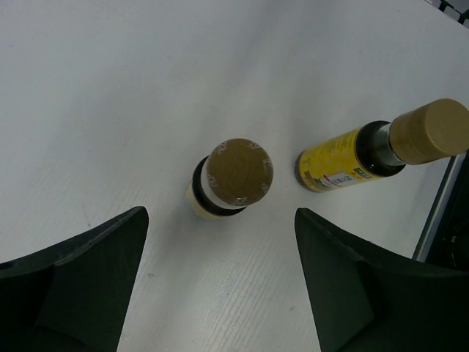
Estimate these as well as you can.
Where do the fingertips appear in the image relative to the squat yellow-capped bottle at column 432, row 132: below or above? below
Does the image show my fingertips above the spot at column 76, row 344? yes
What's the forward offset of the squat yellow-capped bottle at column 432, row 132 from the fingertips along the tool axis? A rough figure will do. approximately 2 centimeters
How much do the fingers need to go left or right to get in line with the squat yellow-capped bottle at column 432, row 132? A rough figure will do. right by 10 centimeters
